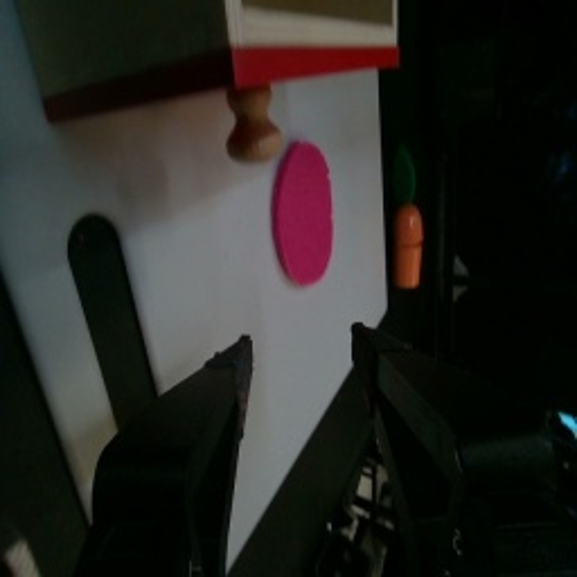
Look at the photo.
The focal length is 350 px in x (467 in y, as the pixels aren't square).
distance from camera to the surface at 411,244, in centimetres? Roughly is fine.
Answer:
Somewhere near 39cm.
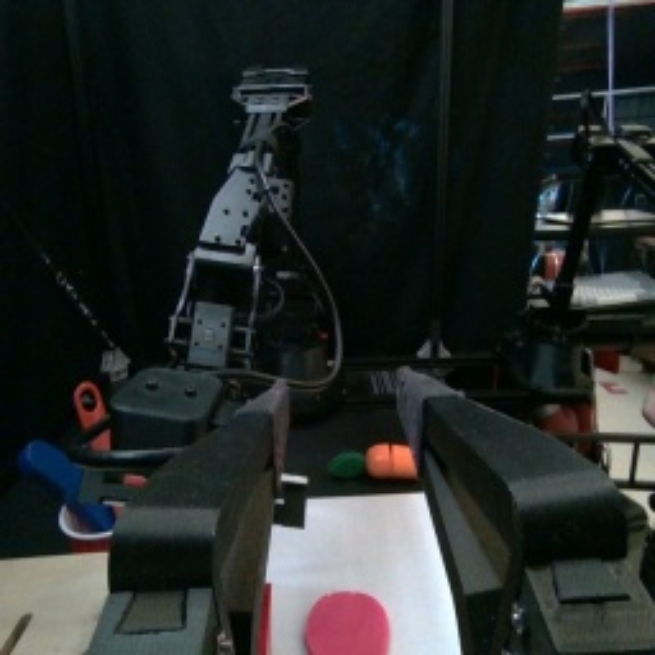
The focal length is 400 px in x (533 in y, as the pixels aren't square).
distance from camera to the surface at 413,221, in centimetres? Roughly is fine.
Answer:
Somewhere near 84cm.
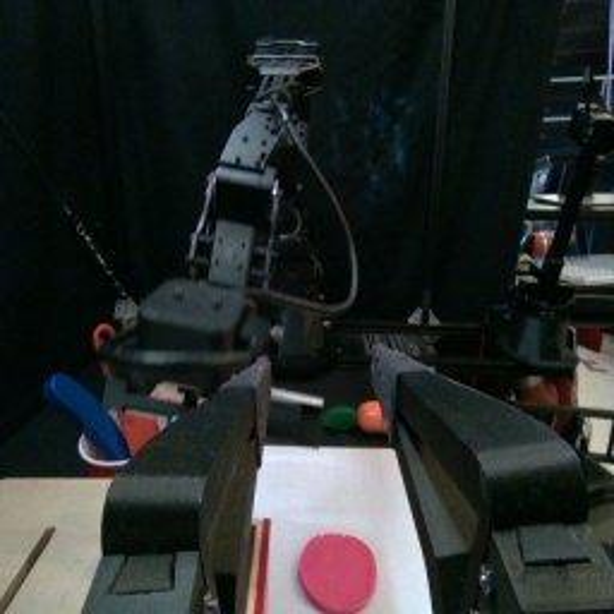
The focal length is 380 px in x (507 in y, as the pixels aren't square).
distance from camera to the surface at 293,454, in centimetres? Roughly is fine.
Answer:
Somewhere near 49cm.
